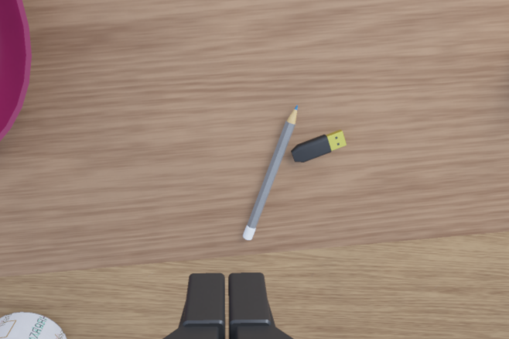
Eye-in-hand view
Q1. Give the horizontal offset in the image from the fingertips to the spot at pixel (x=350, y=167).
A1. 9.7 cm to the right

Q2. Give the horizontal offset in the image from the fingertips to the pencil.
A2. 3.4 cm to the right

Q3. Give the horizontal offset in the image from the fingertips to the plug.
A3. 6.8 cm to the right

Q4. Give the horizontal offset in the image from the fingertips to the spot at pixel (x=349, y=138).
A4. 9.3 cm to the right

Q5. The pencil: still ahead of the fingertips after they advance 50 cm in the direction they face? (Y/N)
A5. N

Q6. How far in front of the end effector tip, along its axis, is the plug?
A6. around 18.6 cm

